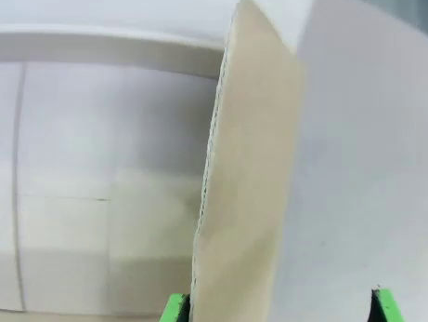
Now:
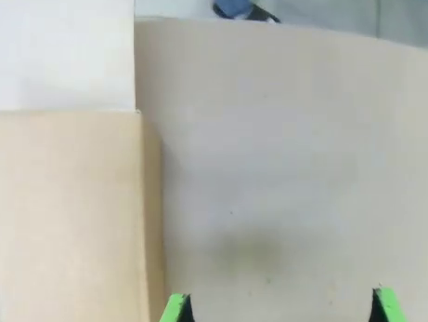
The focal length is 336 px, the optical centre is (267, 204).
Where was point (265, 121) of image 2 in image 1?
[346, 93]
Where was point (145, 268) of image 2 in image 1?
[279, 233]
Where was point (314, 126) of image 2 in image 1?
[382, 107]
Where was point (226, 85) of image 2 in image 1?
[320, 49]
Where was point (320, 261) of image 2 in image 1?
[366, 228]
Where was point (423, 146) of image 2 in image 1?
out of view
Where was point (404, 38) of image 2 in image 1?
hidden
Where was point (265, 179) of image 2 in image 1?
[338, 147]
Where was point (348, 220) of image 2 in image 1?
[391, 194]
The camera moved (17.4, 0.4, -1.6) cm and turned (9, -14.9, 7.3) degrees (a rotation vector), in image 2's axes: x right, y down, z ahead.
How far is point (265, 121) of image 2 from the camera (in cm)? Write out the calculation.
Same point in image 1: (346, 93)
Lens distortion: too large to triangulate
Depth by eye ≈ 36.3 cm
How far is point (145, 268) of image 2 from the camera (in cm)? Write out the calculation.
Same point in image 1: (279, 233)
Lens distortion: too large to triangulate
Depth by eye ≈ 25.0 cm
